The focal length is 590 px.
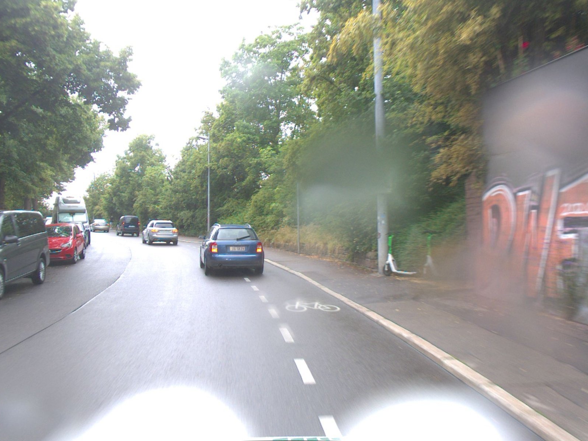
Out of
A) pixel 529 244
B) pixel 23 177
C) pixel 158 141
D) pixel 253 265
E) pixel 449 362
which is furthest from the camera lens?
pixel 158 141

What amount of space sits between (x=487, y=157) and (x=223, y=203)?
37.1 m

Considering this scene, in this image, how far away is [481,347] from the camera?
683 centimetres

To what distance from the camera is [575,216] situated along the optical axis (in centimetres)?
839

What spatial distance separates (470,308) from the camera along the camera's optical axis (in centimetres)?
946

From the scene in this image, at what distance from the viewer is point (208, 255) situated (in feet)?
57.1

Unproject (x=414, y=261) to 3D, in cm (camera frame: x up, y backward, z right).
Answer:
(-101, -1540, 313)

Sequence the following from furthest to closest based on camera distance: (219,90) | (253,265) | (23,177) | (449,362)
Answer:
(219,90) → (23,177) → (253,265) → (449,362)

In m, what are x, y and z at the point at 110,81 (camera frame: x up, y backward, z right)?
(4.49, -19.96, -6.19)

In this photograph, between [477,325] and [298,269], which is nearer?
[477,325]

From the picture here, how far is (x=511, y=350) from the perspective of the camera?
6.62 metres

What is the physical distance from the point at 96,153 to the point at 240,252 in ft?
43.7

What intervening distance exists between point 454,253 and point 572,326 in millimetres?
6517

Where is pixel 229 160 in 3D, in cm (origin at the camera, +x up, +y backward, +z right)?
(435, -4500, -487)

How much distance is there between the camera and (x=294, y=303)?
37.9ft

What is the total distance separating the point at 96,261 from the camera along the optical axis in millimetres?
22939

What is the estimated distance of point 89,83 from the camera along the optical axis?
17.6m

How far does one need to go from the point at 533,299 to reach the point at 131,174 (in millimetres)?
64793

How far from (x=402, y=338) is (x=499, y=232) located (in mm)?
3823

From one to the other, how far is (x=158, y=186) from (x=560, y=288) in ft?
193

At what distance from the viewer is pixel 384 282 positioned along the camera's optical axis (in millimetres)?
14408

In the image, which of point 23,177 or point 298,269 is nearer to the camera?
point 298,269

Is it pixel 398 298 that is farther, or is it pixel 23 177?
pixel 23 177
